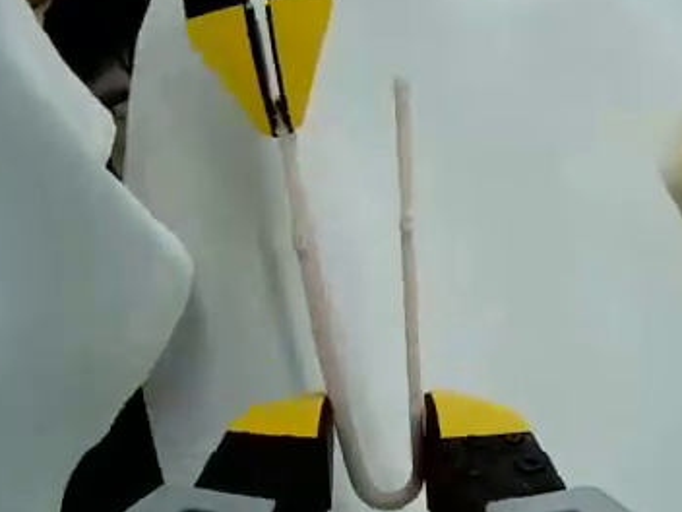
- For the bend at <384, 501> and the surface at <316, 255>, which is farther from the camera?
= surface at <316, 255>
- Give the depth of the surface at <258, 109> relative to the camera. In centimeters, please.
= 12.9
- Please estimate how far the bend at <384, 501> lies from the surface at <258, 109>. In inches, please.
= 5.1
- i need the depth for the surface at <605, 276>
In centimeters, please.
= 21.5
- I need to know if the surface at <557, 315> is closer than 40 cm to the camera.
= Yes
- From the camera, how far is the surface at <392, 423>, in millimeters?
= 189
